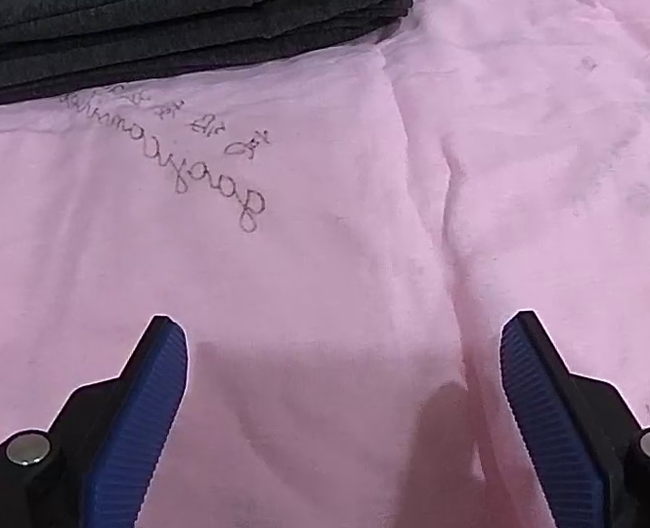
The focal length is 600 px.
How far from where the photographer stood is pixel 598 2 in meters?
0.207

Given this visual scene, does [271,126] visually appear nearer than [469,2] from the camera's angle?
Yes

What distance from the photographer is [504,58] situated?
0.629ft

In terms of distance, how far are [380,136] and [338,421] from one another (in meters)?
0.087

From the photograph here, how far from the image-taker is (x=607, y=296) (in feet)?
0.449

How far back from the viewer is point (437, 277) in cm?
14.7

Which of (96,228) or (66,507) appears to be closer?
(66,507)

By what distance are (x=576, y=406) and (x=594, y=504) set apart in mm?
18

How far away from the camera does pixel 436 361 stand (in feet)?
0.444

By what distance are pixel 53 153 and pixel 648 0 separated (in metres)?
0.236

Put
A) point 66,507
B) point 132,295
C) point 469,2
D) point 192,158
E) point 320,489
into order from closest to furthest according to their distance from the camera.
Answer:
1. point 66,507
2. point 320,489
3. point 132,295
4. point 192,158
5. point 469,2

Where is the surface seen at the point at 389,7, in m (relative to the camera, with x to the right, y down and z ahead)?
(0.023, -0.091, 0.202)

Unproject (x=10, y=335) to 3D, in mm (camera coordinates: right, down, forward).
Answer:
(-87, 23, 152)

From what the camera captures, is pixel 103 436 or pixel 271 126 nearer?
pixel 103 436

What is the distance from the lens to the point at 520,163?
0.539ft

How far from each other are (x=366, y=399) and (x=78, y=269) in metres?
0.087

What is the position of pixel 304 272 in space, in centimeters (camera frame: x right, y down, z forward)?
(-0.5, 0.2, 15.2)

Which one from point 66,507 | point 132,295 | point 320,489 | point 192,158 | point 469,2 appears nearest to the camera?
point 66,507

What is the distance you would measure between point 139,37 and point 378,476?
0.535 feet

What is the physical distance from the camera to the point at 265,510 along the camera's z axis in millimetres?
123

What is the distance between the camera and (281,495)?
124 mm

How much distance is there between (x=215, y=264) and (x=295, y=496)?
0.063m

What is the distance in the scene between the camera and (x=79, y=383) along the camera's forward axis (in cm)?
14.4
